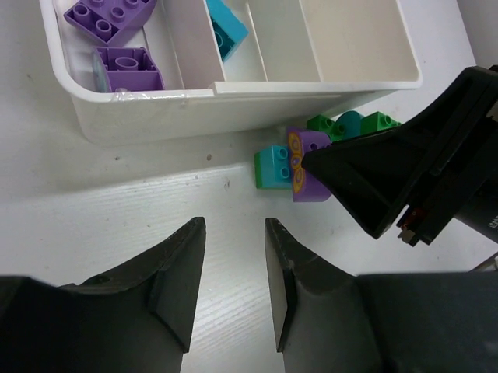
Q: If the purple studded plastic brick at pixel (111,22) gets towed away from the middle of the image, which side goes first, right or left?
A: Left
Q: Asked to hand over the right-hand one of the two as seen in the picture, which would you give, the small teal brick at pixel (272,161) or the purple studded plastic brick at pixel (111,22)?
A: The small teal brick
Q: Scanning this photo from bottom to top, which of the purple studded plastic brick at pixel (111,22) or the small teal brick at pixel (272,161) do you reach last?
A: The purple studded plastic brick
